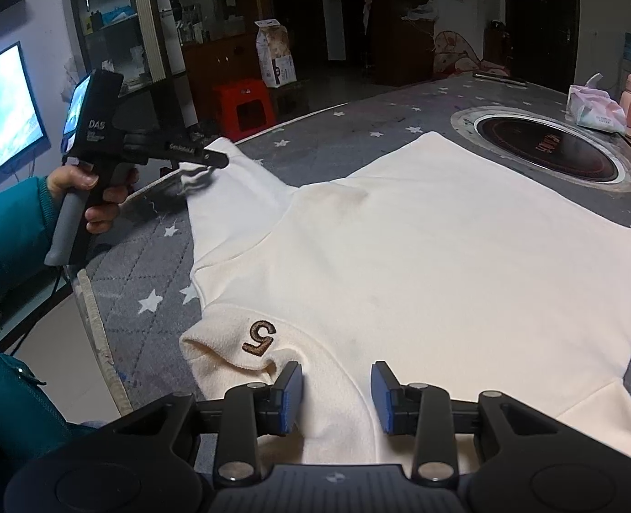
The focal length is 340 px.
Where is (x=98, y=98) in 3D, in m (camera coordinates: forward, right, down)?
(0.222, -0.185, -0.139)

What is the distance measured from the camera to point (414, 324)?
0.604 feet

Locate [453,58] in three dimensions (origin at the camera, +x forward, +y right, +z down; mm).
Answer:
(3326, 1596, -2426)

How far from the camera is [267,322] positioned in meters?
0.184

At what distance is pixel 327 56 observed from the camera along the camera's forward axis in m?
4.366

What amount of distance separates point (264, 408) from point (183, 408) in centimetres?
2.4

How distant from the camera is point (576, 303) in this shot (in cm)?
17.2

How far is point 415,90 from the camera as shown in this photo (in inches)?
25.29

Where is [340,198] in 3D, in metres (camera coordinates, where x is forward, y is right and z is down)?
(0.284, 0.020, -0.049)

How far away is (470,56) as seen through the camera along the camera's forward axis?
320.9cm

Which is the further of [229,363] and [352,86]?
[352,86]

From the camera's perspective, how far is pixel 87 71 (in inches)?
44.79

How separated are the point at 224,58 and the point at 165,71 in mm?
637

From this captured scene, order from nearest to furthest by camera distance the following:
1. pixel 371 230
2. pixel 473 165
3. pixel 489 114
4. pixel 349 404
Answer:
pixel 349 404, pixel 371 230, pixel 473 165, pixel 489 114

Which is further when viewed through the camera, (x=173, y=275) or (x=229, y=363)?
(x=173, y=275)

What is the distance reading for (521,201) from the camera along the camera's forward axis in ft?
0.881

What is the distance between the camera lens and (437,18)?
3215 mm

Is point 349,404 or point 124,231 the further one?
point 124,231

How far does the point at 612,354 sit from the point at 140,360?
29.5 cm

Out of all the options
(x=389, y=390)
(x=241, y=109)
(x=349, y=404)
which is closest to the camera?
(x=389, y=390)

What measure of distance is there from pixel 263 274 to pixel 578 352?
0.205 m

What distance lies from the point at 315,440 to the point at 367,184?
23.1cm

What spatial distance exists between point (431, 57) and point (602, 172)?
4046 millimetres
